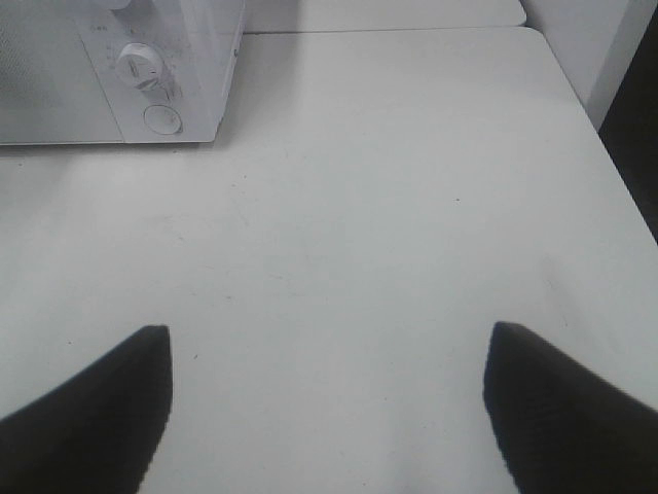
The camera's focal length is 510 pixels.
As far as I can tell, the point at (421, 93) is 59.8 cm from the camera.
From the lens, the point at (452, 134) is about 54.8 cm away.
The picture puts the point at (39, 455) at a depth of 6.8 cm.
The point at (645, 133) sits 59.9 cm from the camera.
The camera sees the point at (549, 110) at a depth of 57.1 cm.
